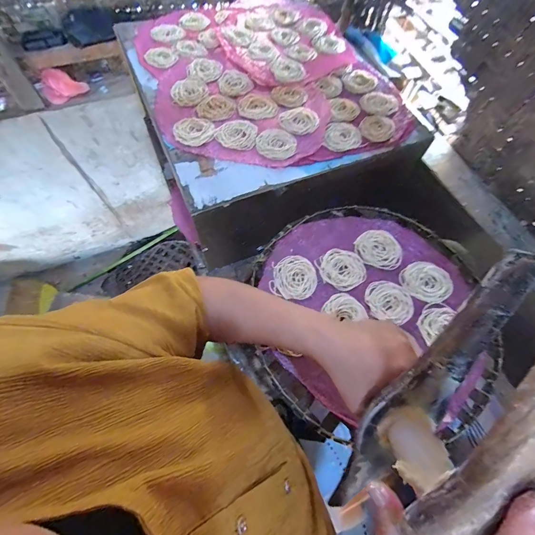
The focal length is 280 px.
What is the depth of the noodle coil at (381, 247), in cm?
49.5
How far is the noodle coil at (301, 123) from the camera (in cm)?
56.9
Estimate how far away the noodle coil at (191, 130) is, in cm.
54.2
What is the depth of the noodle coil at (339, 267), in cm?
47.2
